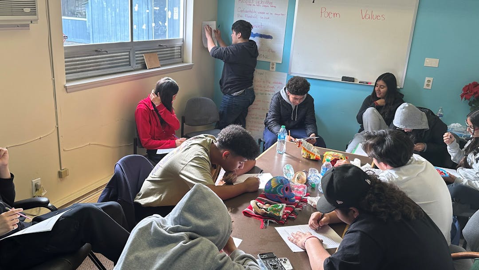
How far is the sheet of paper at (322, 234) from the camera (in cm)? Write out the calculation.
Endpoints: (275, 227), (342, 239)
Real size: about 31.9 cm
Size in the image = sqrt((342 - 275)^2 + (239 - 227)^2) = 68 px
Focal length: about 380 px
Depth = focal length * real size / size in the image = 380 * 31.9 / 68 = 178.3 cm
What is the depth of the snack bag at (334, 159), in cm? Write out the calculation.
Endpoints: (323, 153), (346, 159)
Real size: about 17.4 cm
Size in the image = sqrt((346 - 323)^2 + (159 - 153)^2) = 24 px
Depth = focal length * real size / size in the image = 380 * 17.4 / 24 = 275.5 cm
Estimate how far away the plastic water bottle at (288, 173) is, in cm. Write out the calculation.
Endpoints: (289, 164), (289, 180)
Real size: about 10.7 cm
Size in the image = 180 - 164 = 16 px
Depth = focal length * real size / size in the image = 380 * 10.7 / 16 = 254.1 cm
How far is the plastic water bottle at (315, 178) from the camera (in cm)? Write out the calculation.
Endpoints: (309, 168), (320, 192)
Real size: about 16.5 cm
Size in the image = sqrt((320 - 309)^2 + (192 - 168)^2) = 26 px
Depth = focal length * real size / size in the image = 380 * 16.5 / 26 = 241.2 cm
